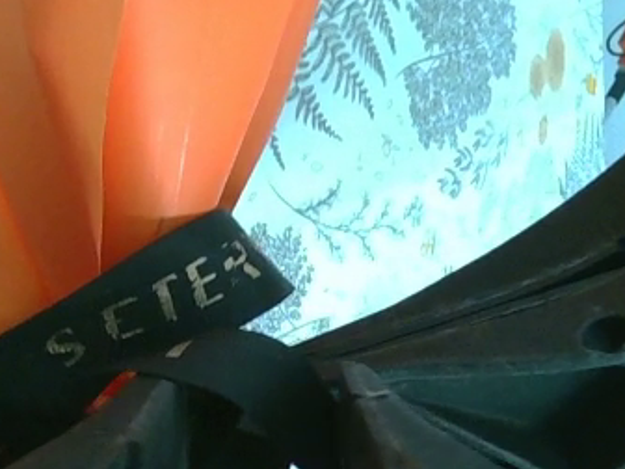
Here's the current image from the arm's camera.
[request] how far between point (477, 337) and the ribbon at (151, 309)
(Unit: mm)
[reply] 66 mm
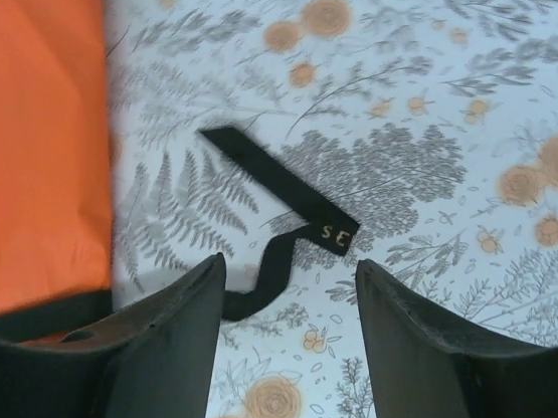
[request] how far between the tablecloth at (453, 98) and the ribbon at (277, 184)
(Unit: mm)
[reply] 153 mm
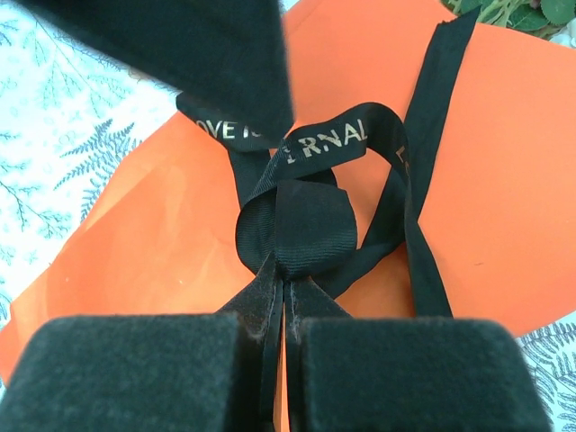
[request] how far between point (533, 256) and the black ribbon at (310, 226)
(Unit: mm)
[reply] 152 mm
